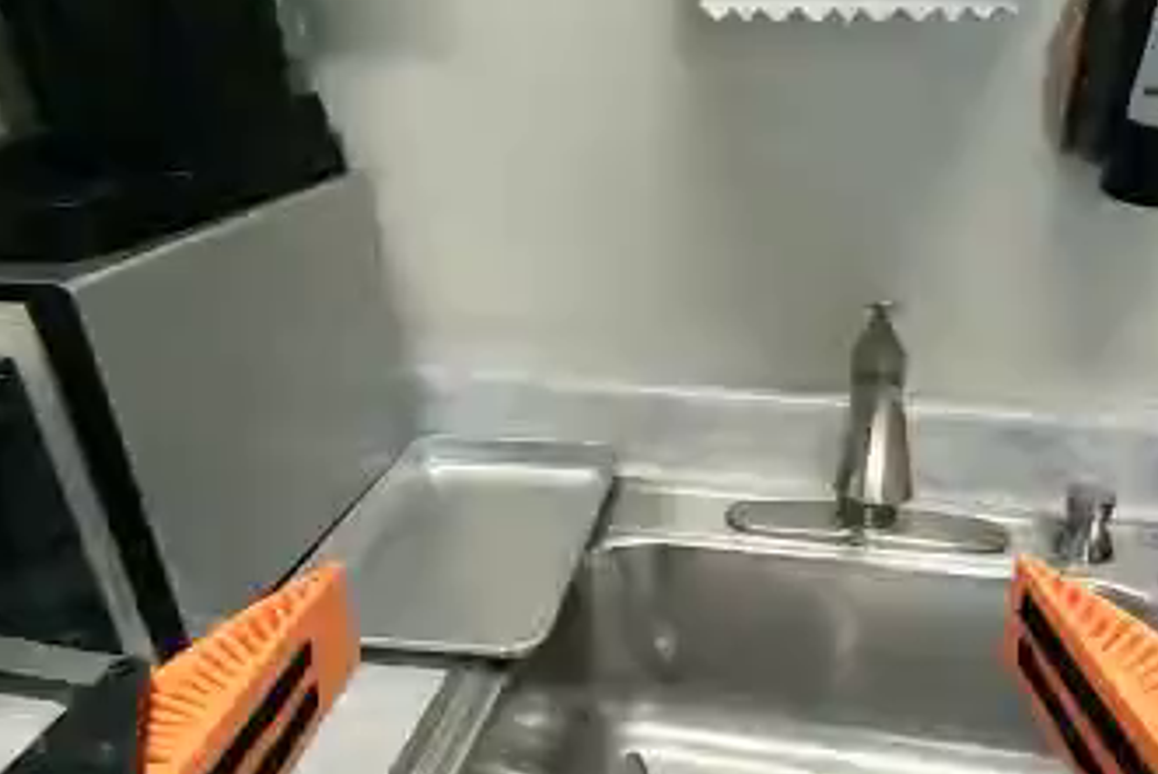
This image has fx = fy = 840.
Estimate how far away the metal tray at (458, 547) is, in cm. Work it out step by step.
Physical span: about 23.4 cm
Edge pixels: (324, 543), (582, 552)
Span in the image = sqrt((582 - 324)^2 + (552 - 543)^2) = 258 px
Distance from the camera = focal length * physical span / span in the image = 840 * 23.4 / 258 = 76.2 cm
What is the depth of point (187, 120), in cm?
58.9
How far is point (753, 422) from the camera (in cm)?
85.7
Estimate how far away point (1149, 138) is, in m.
0.618
